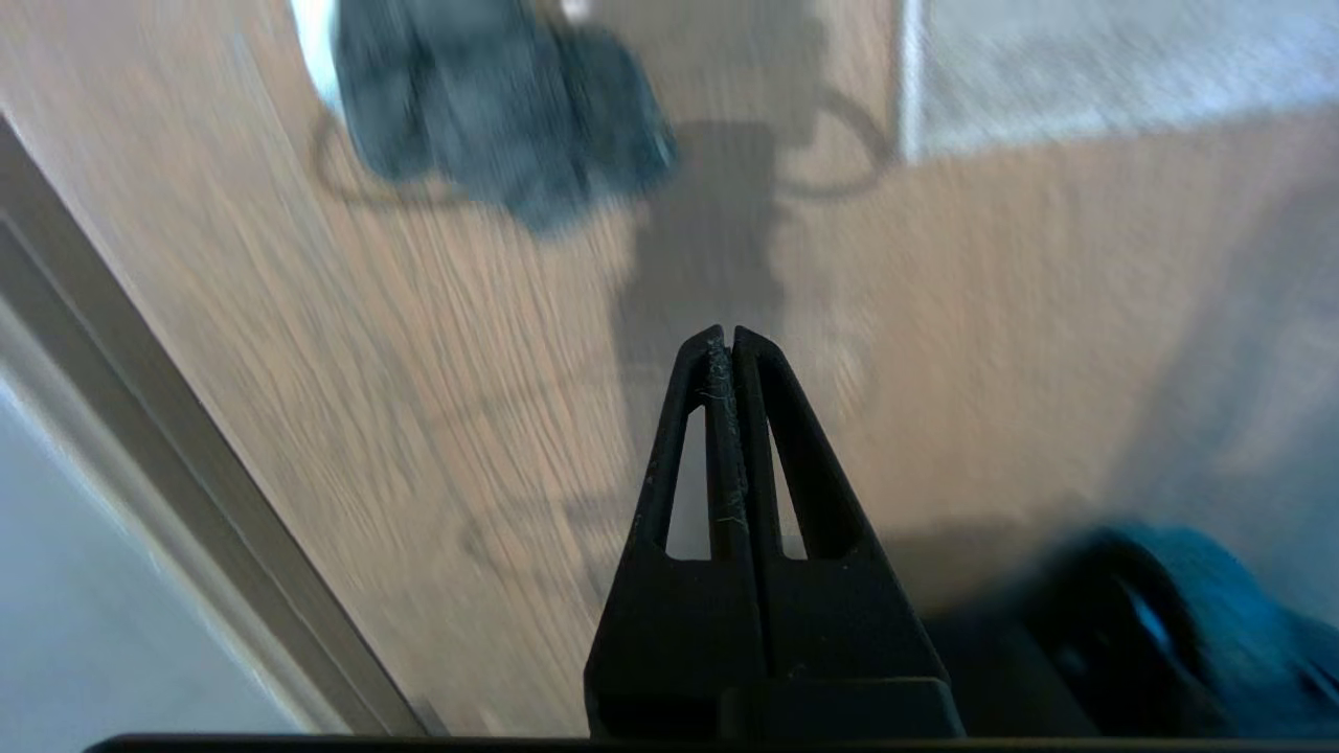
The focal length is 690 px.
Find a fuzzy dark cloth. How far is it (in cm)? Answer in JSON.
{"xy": [499, 100], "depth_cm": 24.1}
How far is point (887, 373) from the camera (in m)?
0.414
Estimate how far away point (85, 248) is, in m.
0.332
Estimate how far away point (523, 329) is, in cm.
38.3
